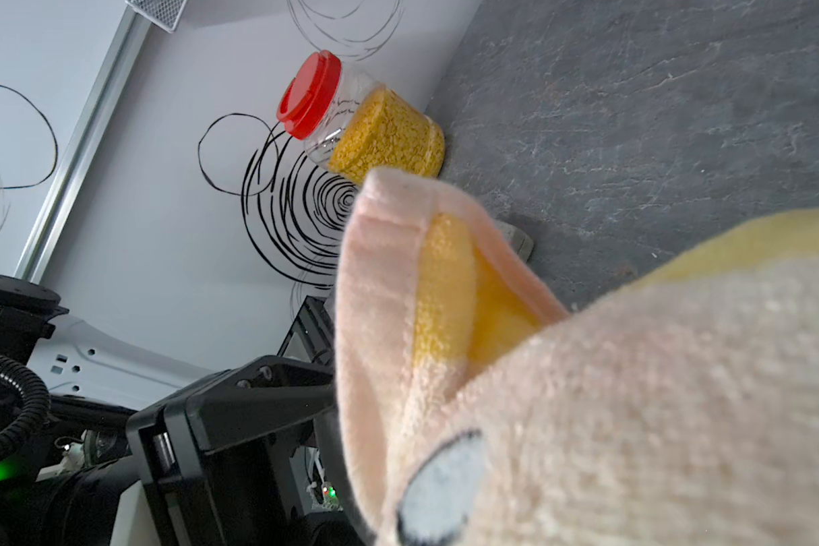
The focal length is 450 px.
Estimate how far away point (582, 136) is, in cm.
47.0
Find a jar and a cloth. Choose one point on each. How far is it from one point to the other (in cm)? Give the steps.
Jar: at (359, 131), depth ≈ 58.9 cm
Cloth: at (759, 476), depth ≈ 4.5 cm
Gap in the image plane ≈ 24.5 cm
Depth gap = 58.9 − 4.5 = 54.4 cm
Straight-line distance = √(gap in the image plane² + depth gap²) = √(24.5² + 54.4²) = 59.7 cm
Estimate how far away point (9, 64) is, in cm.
55.0
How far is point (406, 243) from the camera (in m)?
0.091
